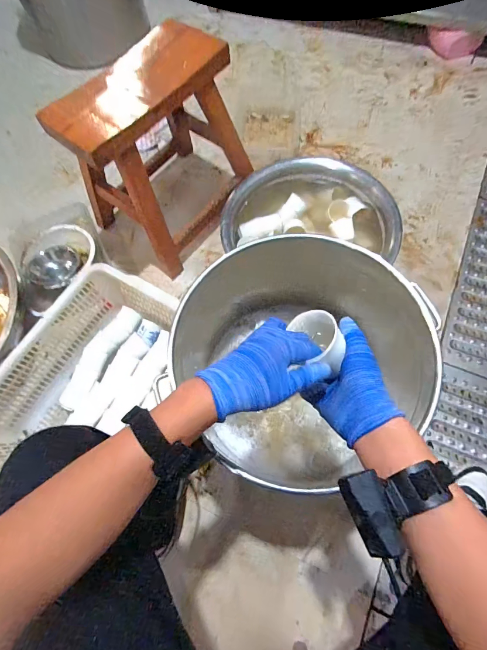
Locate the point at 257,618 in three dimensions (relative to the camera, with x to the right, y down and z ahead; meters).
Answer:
(0.029, 0.613, 0.729)

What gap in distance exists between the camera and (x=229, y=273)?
0.924 metres

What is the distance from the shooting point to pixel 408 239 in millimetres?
1082

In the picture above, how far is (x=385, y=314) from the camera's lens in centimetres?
87.7

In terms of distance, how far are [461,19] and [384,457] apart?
1863 mm

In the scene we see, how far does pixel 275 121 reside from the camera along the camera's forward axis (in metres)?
1.302

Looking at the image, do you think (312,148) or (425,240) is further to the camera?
(312,148)

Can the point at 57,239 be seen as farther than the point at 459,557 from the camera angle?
Yes

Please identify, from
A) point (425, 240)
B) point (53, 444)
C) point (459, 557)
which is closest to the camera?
point (459, 557)

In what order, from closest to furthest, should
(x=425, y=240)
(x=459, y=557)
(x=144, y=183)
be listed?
(x=459, y=557) → (x=144, y=183) → (x=425, y=240)

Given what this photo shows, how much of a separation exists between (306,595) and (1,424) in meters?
0.835

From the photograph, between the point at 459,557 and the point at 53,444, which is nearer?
the point at 459,557

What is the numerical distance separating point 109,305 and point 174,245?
0.257 metres

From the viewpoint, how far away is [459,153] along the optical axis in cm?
123.0

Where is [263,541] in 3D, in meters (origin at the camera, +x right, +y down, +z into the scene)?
(0.044, 0.486, 0.783)

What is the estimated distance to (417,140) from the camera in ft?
4.115

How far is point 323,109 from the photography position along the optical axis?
4.358 ft

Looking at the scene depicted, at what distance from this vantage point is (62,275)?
106.5cm

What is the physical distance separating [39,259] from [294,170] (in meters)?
0.806

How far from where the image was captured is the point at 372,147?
123.8cm

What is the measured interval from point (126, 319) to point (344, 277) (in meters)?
0.598

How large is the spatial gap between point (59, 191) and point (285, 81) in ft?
3.226

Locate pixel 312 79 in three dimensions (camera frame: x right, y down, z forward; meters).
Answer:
(0.281, -0.994, 1.412)
